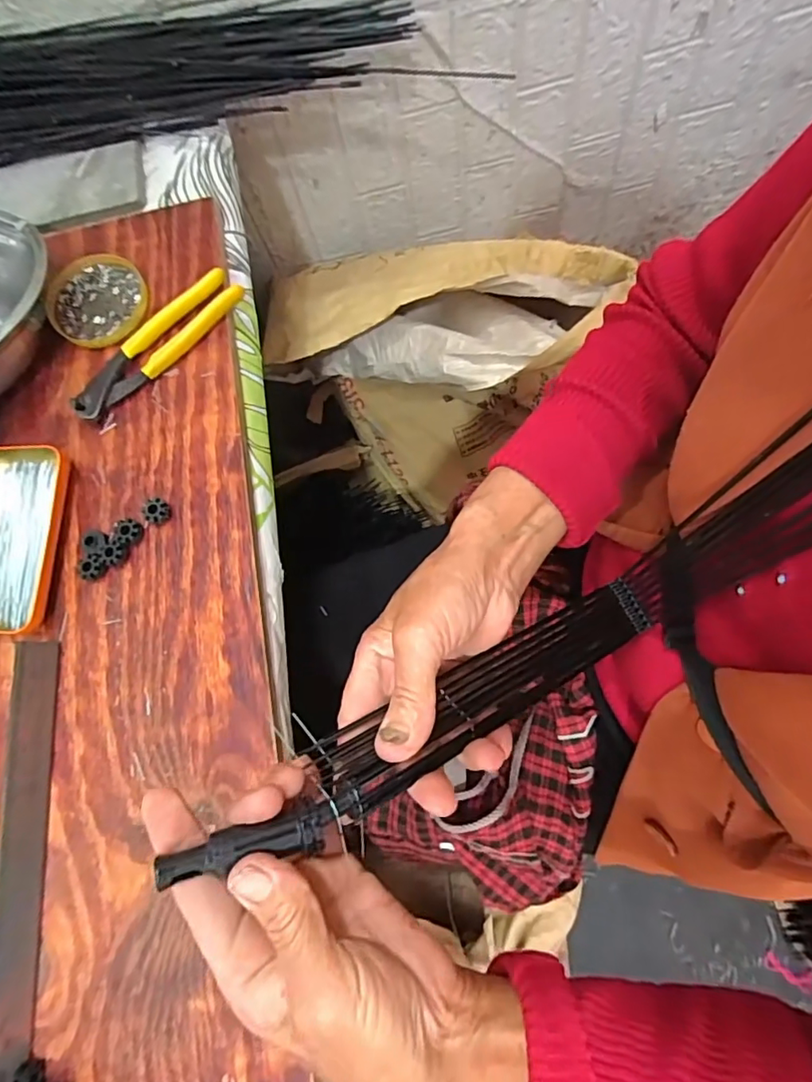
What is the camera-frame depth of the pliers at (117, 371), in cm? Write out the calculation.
Opposite edges: (78, 416), (226, 282)
Physical size parallel to the image plane ≈ 16.3 cm
Size in pixels = sqrt((226 - 78)^2 + (416 - 282)^2) = 200 px
Focal length ≈ 540 px
Distance = focal length * physical size / size in pixels = 540 * 16.3 / 200 = 44.0 cm
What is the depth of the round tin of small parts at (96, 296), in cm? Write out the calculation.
Opposite edges: (45, 301), (149, 301)
Physical size parallel to the image plane ≈ 8.9 cm
Size in pixels = 149 - 45 = 104 px
Distance = focal length * physical size / size in pixels = 540 * 8.9 / 104 = 46.2 cm
